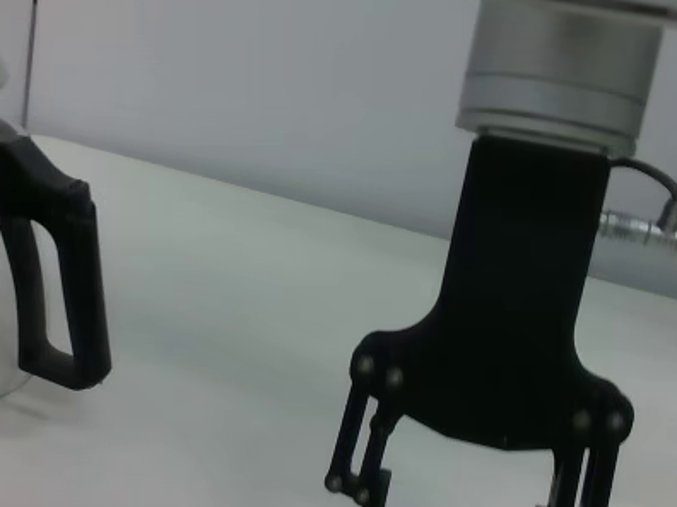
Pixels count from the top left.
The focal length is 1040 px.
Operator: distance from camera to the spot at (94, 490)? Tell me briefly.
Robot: 0.419 m from the camera.
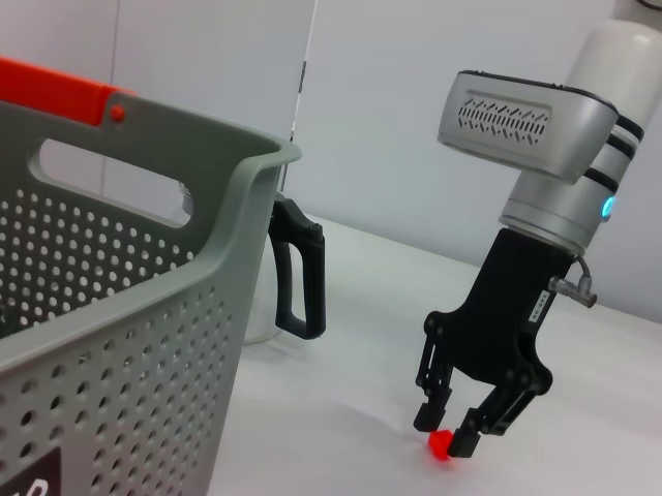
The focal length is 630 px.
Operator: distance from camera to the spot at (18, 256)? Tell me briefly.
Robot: 0.386 m from the camera.
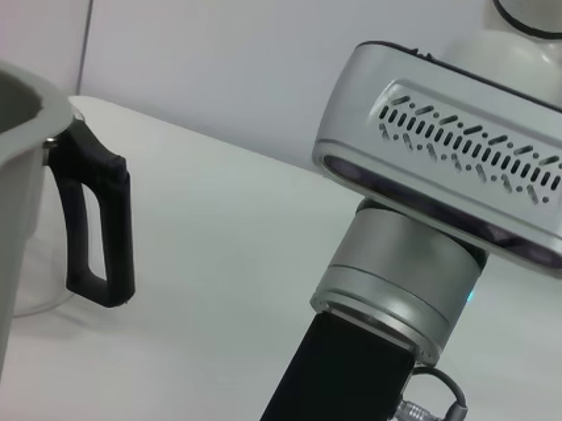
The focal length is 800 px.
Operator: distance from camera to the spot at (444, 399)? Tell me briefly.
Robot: 0.526 m from the camera.
